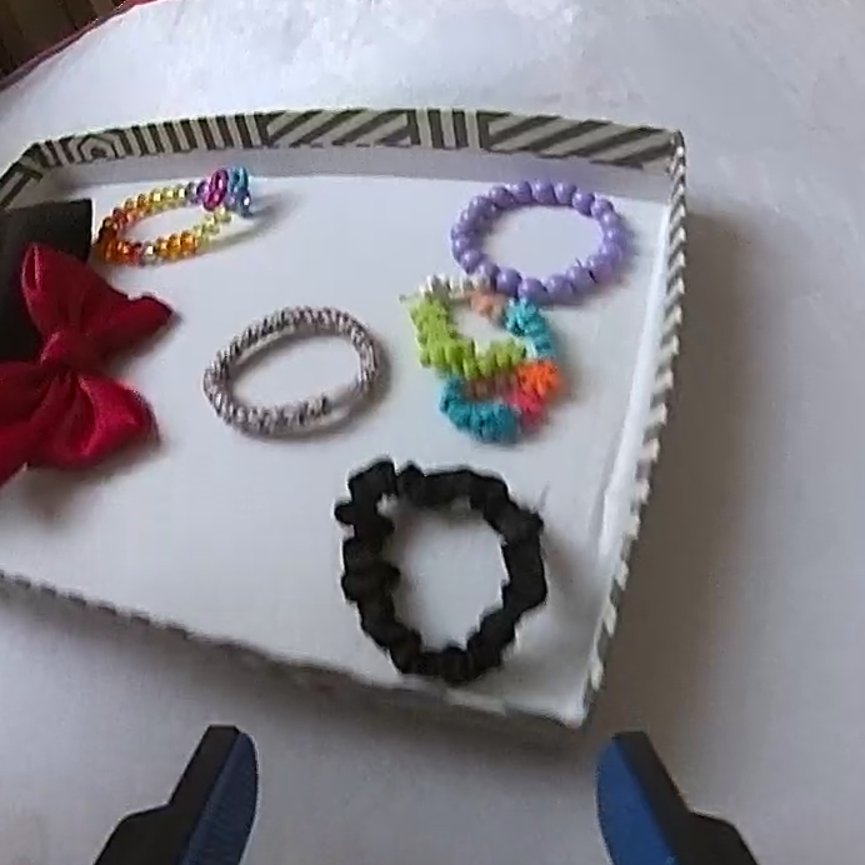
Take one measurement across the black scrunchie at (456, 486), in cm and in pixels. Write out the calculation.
Physical size ~ 5.5 cm
Edge pixels: (341, 578), (542, 563)
Apparent size = sqrt((542 - 341)**2 + (578 - 563)**2) = 202 px
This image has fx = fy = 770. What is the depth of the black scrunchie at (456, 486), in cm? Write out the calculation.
Depth = focal length * physical size / apparent size = 770 * 5.5 / 202 = 21.0 cm
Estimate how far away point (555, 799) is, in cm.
18.4
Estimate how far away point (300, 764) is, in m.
0.199
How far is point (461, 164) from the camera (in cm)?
29.3
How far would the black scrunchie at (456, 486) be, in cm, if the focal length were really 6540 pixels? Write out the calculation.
Depth = focal length * physical size / apparent size = 6540 * 5.5 / 202 = 178.1 cm
